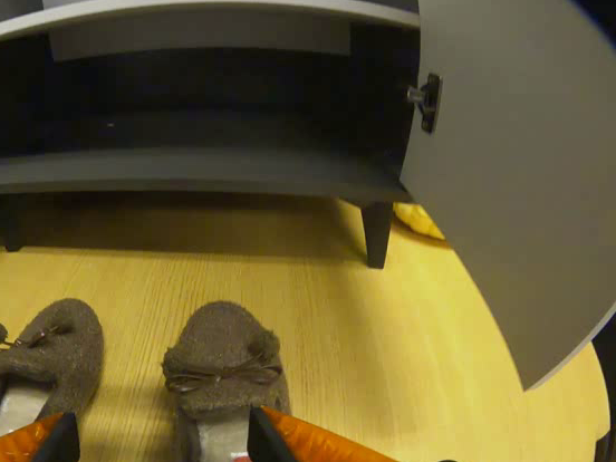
How far is pixel x=366, y=230 from where the picture was taken?
(a) 17.7 inches
(b) 29.2 inches

(a) 17.7 inches

How far from the camera would you say pixel x=125, y=232 is?
(a) 11.4 inches
(b) 16.4 inches

(b) 16.4 inches

Taking depth into account, what's the distance between pixel x=164, y=348 and pixel x=108, y=421?
(a) 7.7 inches
(b) 16.1 inches
(c) 3.7 inches
(d) 1.8 inches

(c) 3.7 inches

Which one is deeper in the image, pixel x=444, y=348 or pixel x=108, y=421?
(a) pixel x=444, y=348
(b) pixel x=108, y=421

(a) pixel x=444, y=348

